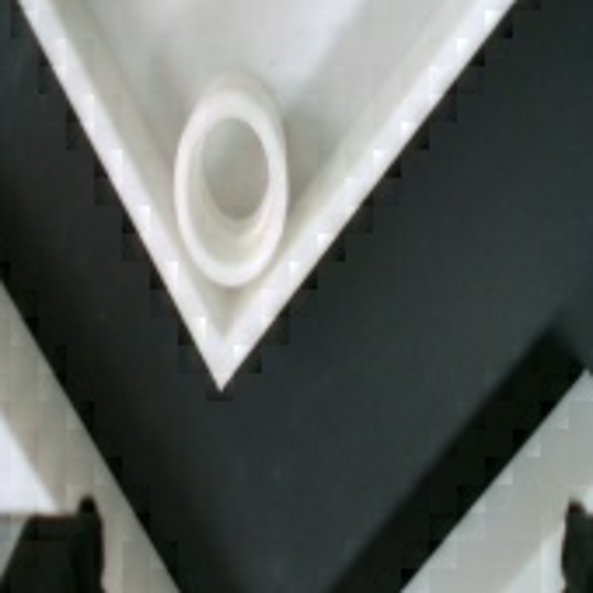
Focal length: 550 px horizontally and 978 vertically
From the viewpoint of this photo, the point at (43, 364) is 18.7 centimeters away.
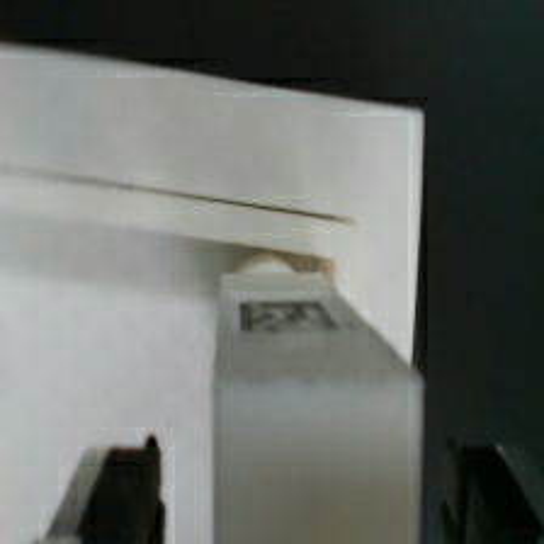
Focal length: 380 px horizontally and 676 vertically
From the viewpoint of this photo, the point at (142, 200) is 11.4 centimeters away.
